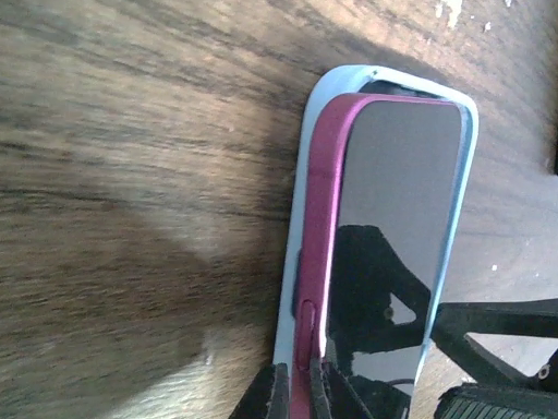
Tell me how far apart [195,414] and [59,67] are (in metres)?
0.080

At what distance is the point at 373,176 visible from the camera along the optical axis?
0.099 meters

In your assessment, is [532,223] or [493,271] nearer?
[493,271]

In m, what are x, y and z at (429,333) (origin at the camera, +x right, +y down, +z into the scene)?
(0.057, 0.047, 0.156)

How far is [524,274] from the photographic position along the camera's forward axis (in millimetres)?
306

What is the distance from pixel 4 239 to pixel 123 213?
0.018 metres

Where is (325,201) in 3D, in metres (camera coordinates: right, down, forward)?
(0.010, -0.002, 0.089)

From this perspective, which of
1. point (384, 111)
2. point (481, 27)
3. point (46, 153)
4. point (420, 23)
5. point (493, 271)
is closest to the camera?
point (46, 153)

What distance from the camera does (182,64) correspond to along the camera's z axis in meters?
0.076

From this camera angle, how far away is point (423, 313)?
0.144 meters

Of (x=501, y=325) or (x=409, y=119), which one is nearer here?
(x=409, y=119)

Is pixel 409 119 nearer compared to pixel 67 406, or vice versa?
pixel 67 406

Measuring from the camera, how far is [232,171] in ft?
0.296

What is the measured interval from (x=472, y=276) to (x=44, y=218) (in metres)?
0.210

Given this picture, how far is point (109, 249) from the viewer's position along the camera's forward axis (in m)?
0.075

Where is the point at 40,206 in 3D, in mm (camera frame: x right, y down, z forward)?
(-36, 0, 66)

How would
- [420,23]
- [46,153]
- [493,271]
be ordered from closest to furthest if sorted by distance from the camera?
[46,153] → [420,23] → [493,271]

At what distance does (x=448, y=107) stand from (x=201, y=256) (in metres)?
0.081

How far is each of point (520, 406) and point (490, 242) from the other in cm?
13.2

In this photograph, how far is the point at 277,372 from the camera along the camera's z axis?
83mm

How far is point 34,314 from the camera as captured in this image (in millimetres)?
69

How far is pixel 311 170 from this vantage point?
91 millimetres
